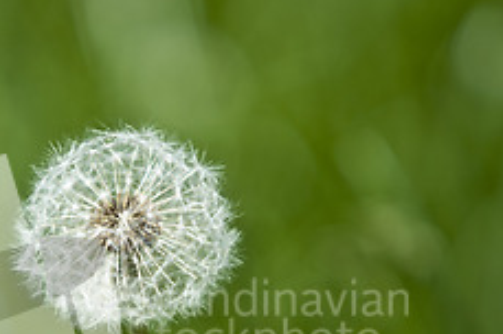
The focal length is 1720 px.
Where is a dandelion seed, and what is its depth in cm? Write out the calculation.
Position in the image: (126, 229)
Endpoints: (18, 236), (229, 225)
Apparent span = sqrt((229 - 18)^2 + (236 - 225)^2) = 211 px
Real span ≈ 4.2 cm
Distance from the camera = focal length * real span / apparent span = 1720 * 4.2 / 211 = 34.2 cm
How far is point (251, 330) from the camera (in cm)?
47.7
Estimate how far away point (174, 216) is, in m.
0.35
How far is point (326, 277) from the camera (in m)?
0.48
